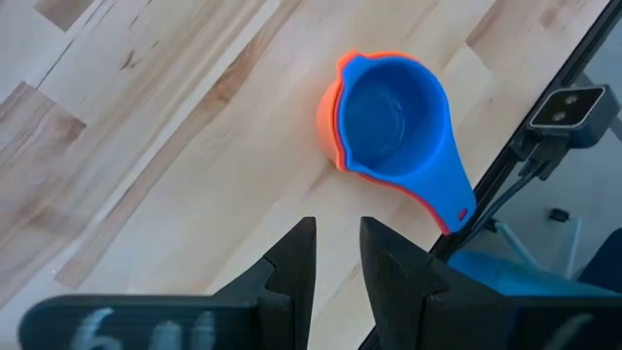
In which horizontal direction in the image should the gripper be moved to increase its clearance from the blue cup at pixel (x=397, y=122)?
left
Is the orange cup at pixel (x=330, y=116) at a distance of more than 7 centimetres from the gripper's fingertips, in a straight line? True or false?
true
